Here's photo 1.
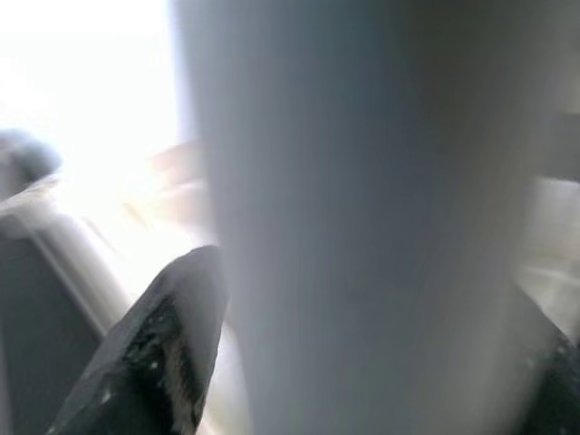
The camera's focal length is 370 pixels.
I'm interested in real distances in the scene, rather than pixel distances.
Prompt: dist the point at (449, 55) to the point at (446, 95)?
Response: roughly 0.4 inches

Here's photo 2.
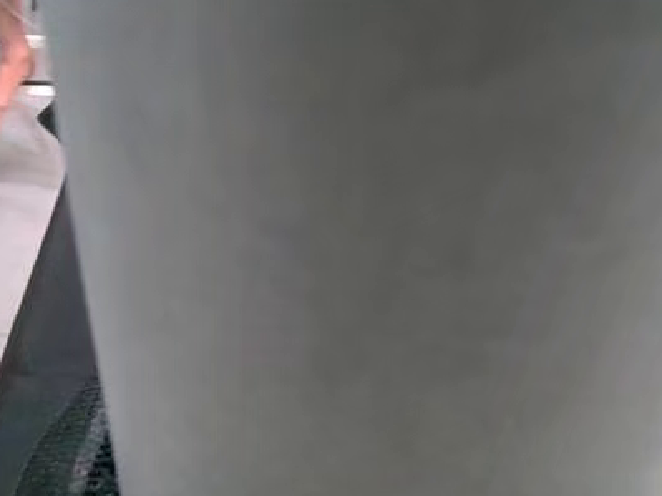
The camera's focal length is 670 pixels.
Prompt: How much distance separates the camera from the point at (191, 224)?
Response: roughly 2.0 inches

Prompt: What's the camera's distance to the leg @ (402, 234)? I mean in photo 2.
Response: roughly 1.9 inches

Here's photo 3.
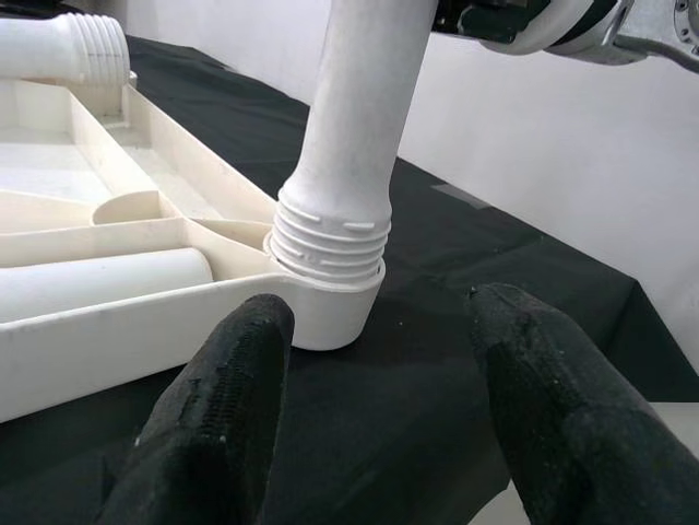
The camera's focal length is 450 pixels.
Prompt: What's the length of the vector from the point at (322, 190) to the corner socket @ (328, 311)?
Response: roughly 2.5 inches

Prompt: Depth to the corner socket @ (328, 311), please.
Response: roughly 9.3 inches

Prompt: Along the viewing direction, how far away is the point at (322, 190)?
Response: roughly 8.5 inches

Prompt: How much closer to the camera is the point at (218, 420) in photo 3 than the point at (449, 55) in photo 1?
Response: 1.1 inches

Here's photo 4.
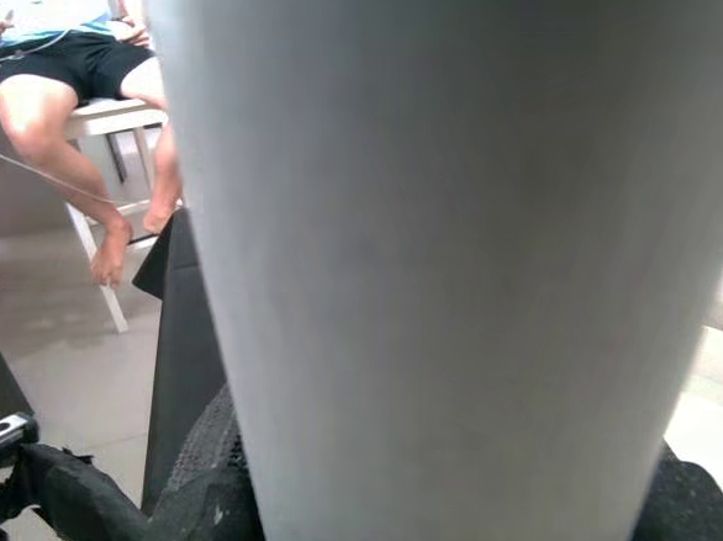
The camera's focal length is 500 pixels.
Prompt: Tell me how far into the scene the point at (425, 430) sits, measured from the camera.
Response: roughly 2.2 inches

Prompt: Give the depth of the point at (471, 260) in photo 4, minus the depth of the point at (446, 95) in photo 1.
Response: -1.8 inches

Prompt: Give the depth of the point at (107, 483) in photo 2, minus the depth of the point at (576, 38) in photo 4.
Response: 1.0 inches

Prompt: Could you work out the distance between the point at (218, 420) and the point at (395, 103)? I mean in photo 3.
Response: roughly 6.9 inches

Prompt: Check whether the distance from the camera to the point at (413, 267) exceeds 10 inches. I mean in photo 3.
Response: yes

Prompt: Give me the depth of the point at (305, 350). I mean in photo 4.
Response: roughly 2.1 inches

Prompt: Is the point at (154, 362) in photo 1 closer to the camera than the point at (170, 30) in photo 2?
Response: no

